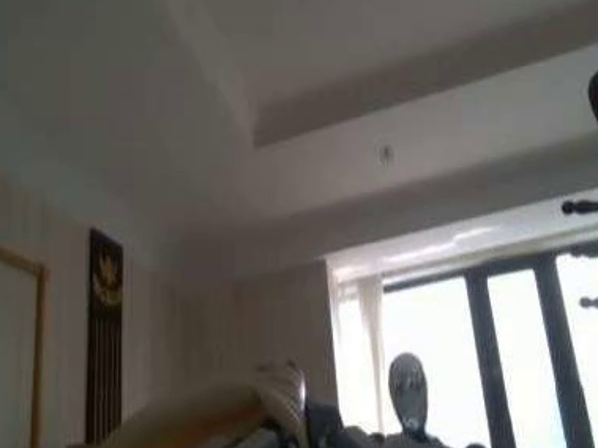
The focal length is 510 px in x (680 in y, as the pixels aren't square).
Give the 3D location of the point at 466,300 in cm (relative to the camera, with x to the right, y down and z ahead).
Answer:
(149.4, 52.1, 468.3)

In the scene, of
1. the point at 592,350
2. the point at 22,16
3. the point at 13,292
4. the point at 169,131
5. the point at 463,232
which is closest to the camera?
the point at 22,16

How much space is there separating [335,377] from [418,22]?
1929 millimetres

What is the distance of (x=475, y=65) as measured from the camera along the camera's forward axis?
270.2 centimetres

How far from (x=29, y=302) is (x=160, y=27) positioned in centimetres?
118.5

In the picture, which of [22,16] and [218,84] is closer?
[22,16]

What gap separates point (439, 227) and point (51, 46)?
256.8 cm

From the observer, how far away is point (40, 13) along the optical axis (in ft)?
6.50

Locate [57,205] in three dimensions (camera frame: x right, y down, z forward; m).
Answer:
(-1.320, -0.074, 2.718)

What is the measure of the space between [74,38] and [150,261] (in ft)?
5.41

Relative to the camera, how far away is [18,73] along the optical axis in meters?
2.23

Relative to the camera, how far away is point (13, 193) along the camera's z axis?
241.6 centimetres

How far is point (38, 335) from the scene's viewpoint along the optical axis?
242.4 centimetres

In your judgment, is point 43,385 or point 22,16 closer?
point 22,16

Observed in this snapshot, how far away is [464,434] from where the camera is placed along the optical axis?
13.978 ft

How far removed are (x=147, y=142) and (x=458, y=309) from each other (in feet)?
10.10

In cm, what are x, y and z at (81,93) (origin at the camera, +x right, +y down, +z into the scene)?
(-104.1, -46.6, 240.0)

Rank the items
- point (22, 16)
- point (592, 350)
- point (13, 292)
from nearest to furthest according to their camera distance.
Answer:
point (22, 16) < point (13, 292) < point (592, 350)

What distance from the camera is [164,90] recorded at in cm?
246.8

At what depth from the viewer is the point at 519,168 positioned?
3538mm

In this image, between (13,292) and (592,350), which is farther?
(592,350)

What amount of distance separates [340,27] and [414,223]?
1.48 metres

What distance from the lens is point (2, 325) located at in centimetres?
221.0
